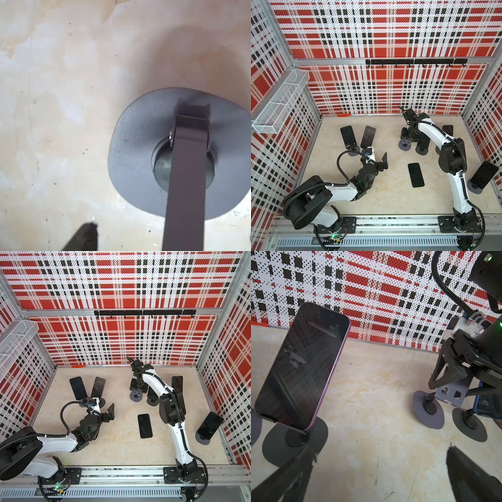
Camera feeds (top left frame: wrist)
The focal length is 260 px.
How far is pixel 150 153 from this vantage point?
152 mm

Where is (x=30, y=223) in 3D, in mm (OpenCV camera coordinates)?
(-73, 73, 240)

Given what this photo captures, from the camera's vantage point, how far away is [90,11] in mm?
153

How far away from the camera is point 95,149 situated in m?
0.189

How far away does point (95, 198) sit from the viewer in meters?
0.206

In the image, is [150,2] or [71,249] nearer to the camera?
[71,249]

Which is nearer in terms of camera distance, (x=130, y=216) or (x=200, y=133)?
(x=200, y=133)

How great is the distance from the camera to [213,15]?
129mm

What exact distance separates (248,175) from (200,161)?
6.0cm

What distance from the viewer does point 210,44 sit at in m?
0.135

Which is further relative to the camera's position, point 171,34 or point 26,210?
point 26,210

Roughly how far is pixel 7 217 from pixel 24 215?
1.6 cm

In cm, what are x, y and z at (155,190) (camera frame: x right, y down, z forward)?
(2.1, 3.8, 16.9)

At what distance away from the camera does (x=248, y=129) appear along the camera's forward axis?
13.7cm

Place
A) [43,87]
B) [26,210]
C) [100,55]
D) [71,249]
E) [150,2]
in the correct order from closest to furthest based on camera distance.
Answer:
1. [71,249]
2. [150,2]
3. [100,55]
4. [43,87]
5. [26,210]

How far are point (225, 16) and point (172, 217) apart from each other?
9.7 cm

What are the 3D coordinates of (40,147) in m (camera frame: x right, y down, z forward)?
(-0.058, 0.014, 0.206)

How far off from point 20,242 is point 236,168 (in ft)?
0.642

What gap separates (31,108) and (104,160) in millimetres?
60

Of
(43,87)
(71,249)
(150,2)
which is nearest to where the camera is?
(71,249)

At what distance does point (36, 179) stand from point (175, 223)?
0.490 feet

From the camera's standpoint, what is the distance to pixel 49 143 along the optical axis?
0.661 ft

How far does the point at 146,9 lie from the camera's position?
141mm
